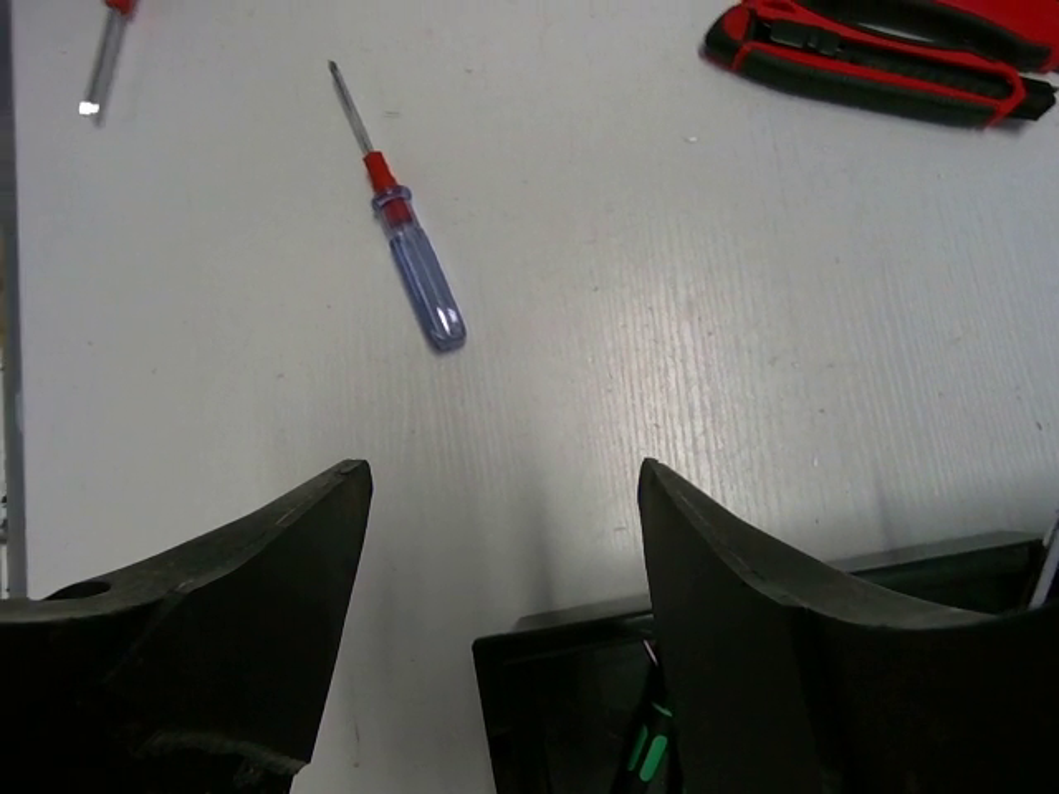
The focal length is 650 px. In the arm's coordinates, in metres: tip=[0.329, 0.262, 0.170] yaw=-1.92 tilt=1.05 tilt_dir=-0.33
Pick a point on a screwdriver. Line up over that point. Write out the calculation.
Screwdriver: at (439, 315)
Where the gripper would land: (528, 494)
Error right in the picture ≈ -0.042 m
Error up in the picture ≈ 0.083 m
Picture right, in the arm's axes = (cos(yaw), sin(yaw)) = (cos(-1.92), sin(-1.92)) = (-0.342, -0.940)
Picture up, in the arm's axes = (-sin(yaw), cos(yaw)) = (0.940, -0.342)
Move = error right × picture right + error up × picture up = -0.042 × (-0.342, -0.940) + 0.083 × (0.940, -0.342) = (0.092, 0.011) m
Target = tip + move = (0.329, 0.262) + (0.092, 0.011) = (0.421, 0.273) m
Distance to move = √(0.092² + 0.011²) = 0.093 m
Lined up already (within 0.02 m)? 0.093 ≥ 0.02, so no
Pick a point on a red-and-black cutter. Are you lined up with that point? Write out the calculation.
Red-and-black cutter: at (947, 62)
Where the gripper would land: (528, 494)
Error right in the picture ≈ 0.196 m
Error up in the picture ≈ 0.201 m
Picture right, in the arm's axes = (cos(yaw), sin(yaw)) = (cos(-1.92), sin(-1.92)) = (-0.342, -0.940)
Picture up, in the arm's axes = (-sin(yaw), cos(yaw)) = (0.940, -0.342)
Move = error right × picture right + error up × picture up = 0.196 × (-0.342, -0.940) + 0.201 × (0.940, -0.342) = (0.122, -0.253) m
Target = tip + move = (0.329, 0.262) + (0.122, -0.253) = (0.451, 0.009) m
Distance to move = √(0.122² + (-0.253)²) = 0.281 m
Lined up (within 0.02 m)? 0.281 ≥ 0.02, so no
